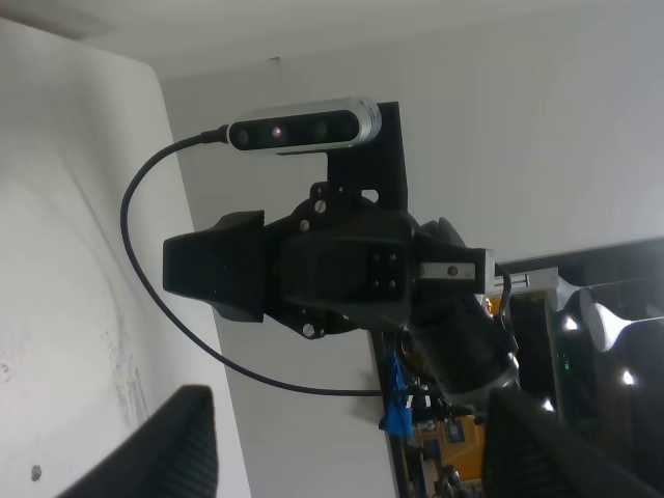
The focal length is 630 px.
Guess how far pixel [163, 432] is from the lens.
9.8 cm
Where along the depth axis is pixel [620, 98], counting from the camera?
78.2 cm
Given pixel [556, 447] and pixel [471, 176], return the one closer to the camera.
pixel [556, 447]
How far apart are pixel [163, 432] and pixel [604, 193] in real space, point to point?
80.6 cm
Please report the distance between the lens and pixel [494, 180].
79.9 cm
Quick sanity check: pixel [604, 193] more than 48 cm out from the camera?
yes
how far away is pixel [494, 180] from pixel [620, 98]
18.0 cm
